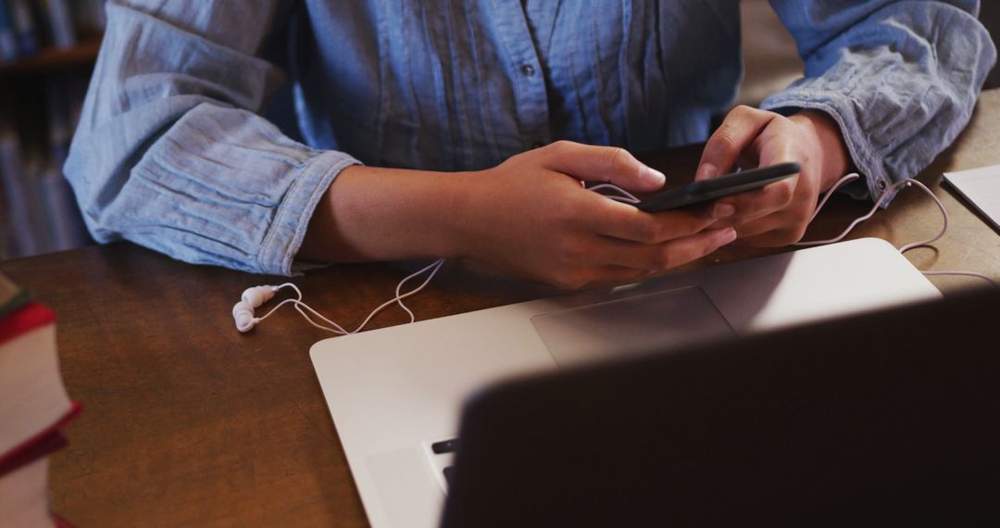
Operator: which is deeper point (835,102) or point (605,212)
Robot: Point (835,102)
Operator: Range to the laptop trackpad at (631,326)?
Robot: 0.918 metres
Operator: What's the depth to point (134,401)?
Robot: 0.892 metres
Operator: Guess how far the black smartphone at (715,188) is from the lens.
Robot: 0.826 metres
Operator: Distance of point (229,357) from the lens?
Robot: 0.923 metres
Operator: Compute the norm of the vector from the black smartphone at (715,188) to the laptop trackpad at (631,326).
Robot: 0.131 metres
